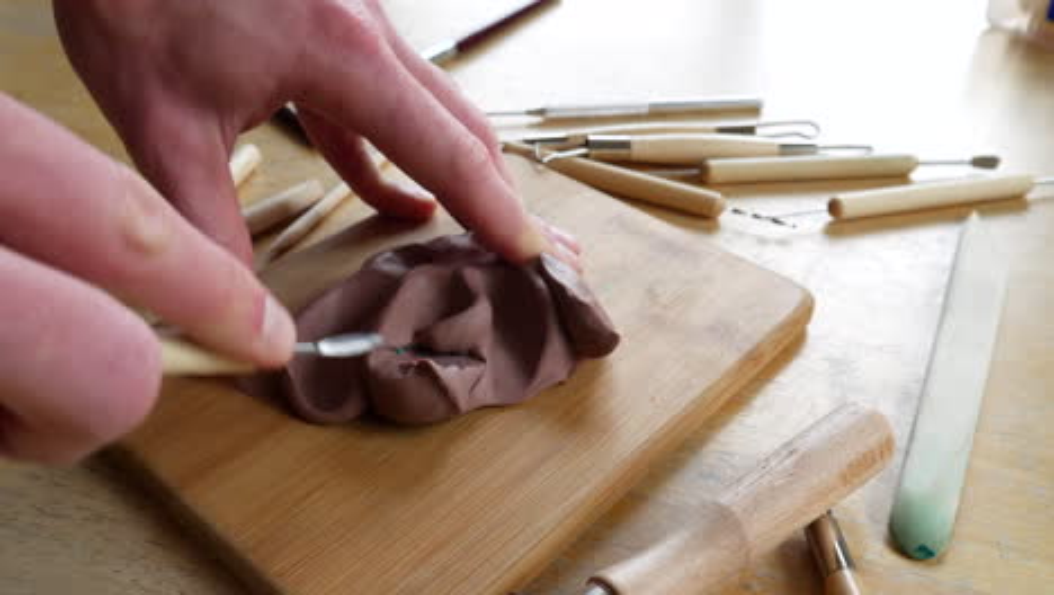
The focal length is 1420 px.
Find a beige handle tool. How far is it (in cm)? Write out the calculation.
Location: (805, 167)
Edge pixels: (699, 172), (917, 165)
Apparent size = √((917 − 699)² + (172 − 165)²) = 218 px
Real size ≈ 10.0 cm
Distance = focal length × real size / apparent size = 1420 × 10.0 / 218 = 65.1 cm
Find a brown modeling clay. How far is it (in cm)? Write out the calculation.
Location: (447, 334)
Edge pixels: (289, 366), (600, 307)
Apparent size = √((600 − 289)² + (366 − 307)²) = 317 px
Real size ≈ 11.5 cm
Distance = focal length × real size / apparent size = 1420 × 11.5 / 317 = 51.5 cm
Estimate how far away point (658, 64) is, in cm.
75.9
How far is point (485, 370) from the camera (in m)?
0.507
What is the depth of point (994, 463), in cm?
50.9
